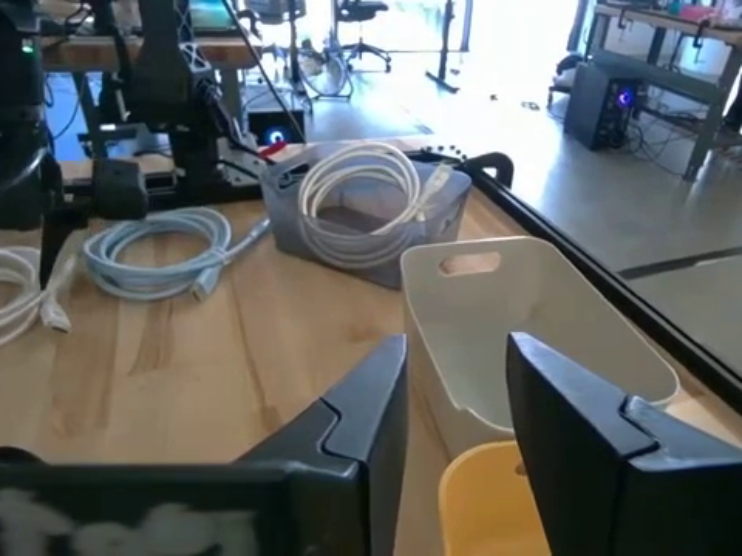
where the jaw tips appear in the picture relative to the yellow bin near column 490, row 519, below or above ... above
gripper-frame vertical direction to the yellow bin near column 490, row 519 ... down
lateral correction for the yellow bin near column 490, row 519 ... right
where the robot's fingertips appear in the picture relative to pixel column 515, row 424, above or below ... above
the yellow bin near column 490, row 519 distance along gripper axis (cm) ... 12.1
